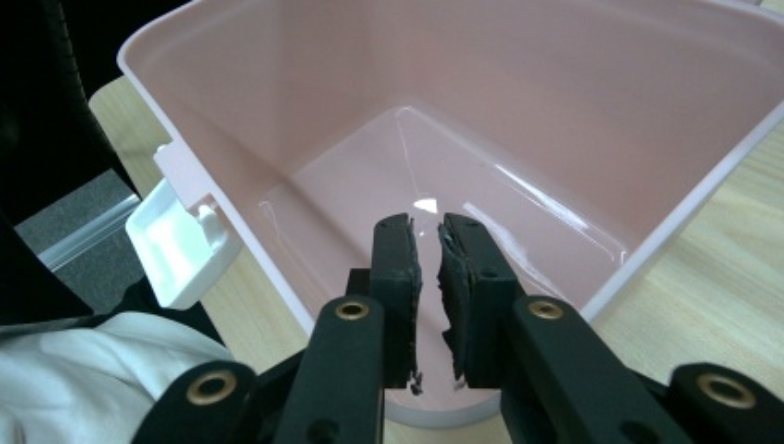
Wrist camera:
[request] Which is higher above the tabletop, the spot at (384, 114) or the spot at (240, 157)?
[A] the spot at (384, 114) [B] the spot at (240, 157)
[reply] B
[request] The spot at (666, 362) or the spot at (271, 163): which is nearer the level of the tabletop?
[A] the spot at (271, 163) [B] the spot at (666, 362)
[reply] B
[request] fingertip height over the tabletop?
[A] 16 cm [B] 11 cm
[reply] B
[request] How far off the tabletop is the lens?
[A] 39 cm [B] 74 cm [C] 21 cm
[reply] C
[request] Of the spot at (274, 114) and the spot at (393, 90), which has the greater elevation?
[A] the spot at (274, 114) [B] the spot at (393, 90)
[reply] A
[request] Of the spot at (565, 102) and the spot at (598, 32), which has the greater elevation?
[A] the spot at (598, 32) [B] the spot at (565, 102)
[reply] A
